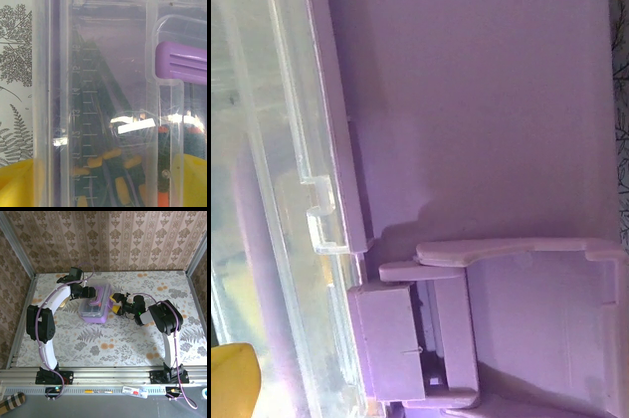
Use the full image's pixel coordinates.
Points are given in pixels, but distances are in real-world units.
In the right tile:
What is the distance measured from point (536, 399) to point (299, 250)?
0.068 m

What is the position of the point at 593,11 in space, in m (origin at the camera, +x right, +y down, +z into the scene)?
(0.035, -0.040, 0.077)

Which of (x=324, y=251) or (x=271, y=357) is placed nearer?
(x=324, y=251)

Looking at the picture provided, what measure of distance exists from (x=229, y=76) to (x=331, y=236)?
5.1cm

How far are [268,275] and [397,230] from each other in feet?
0.149

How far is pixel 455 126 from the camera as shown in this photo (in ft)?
0.274

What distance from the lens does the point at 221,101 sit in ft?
0.341

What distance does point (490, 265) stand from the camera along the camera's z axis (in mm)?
83

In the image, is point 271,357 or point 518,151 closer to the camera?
point 518,151

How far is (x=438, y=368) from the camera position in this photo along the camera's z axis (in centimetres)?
8.8

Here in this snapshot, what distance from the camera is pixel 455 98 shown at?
3.25 inches

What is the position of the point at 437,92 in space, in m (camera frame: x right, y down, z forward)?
(0.004, -0.025, 0.083)

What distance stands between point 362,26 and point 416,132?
26mm

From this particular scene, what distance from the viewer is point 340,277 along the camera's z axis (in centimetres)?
9.4

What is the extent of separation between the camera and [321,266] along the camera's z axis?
0.326 feet

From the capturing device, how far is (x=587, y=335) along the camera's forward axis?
0.078 m
